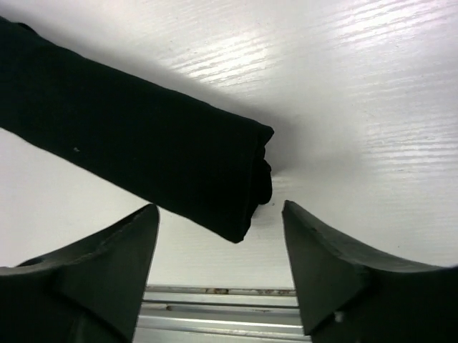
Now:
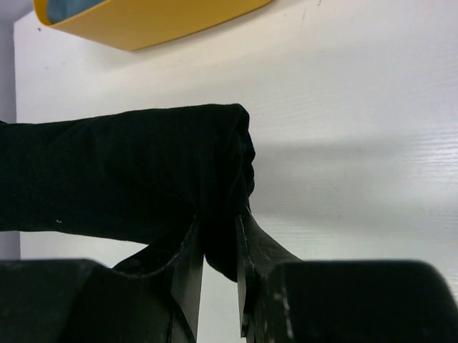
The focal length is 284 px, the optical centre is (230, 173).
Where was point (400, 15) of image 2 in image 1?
out of view
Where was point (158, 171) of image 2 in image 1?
moved
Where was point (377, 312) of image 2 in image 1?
on the gripper
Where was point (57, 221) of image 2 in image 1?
moved
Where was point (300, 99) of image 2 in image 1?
out of view
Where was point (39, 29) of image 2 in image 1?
out of view
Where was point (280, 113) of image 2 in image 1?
out of view
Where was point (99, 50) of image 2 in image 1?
out of view
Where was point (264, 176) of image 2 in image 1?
out of view
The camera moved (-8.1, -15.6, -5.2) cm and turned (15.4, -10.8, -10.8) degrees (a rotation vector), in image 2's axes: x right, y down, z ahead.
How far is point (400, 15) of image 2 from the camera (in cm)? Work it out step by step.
In image 1: out of view, so can't triangulate
Estimated depth: about 25.3 cm
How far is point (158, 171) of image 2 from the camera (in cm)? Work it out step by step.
In image 1: it moved, so can't triangulate
Estimated depth: about 14.0 cm
